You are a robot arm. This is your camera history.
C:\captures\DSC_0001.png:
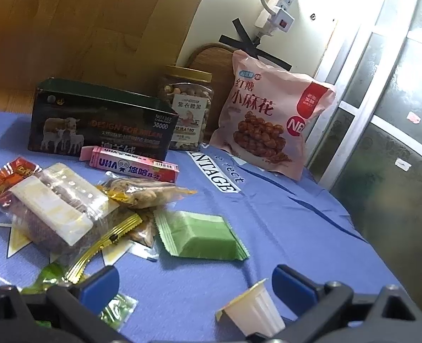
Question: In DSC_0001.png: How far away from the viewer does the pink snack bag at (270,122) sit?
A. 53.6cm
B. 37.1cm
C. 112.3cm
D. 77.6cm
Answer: A

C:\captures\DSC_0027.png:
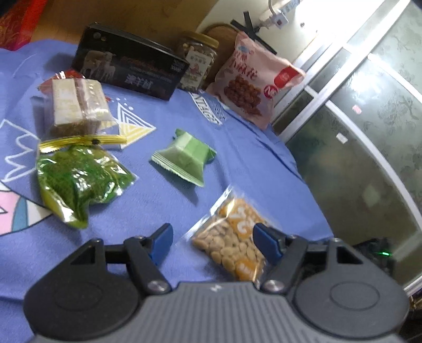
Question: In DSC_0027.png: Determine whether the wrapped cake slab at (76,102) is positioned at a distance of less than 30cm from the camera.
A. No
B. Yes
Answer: B

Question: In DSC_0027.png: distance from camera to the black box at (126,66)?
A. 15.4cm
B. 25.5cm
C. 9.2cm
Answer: B

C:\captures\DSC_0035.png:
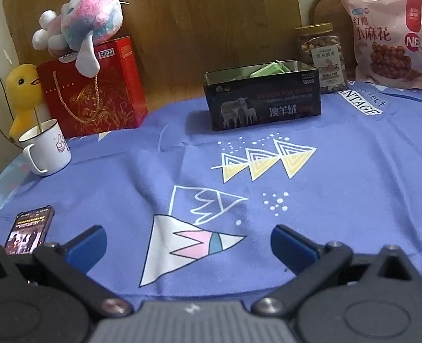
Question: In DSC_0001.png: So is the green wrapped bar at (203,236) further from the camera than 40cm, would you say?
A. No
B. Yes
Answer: A

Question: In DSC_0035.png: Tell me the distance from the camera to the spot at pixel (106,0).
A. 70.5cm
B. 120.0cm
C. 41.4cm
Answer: C

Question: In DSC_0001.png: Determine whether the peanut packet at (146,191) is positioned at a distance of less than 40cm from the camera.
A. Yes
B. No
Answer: A

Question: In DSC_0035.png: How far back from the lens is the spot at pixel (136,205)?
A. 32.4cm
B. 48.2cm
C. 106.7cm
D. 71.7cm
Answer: A

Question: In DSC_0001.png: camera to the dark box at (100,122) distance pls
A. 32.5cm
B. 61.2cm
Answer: A

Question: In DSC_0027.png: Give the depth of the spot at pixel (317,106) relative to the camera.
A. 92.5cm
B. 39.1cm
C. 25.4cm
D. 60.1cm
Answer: D

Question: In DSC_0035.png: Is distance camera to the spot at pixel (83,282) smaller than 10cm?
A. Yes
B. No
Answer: A

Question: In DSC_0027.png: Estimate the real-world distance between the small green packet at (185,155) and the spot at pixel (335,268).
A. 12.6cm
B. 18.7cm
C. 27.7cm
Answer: B

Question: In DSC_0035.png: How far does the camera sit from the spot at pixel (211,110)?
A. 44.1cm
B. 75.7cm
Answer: A

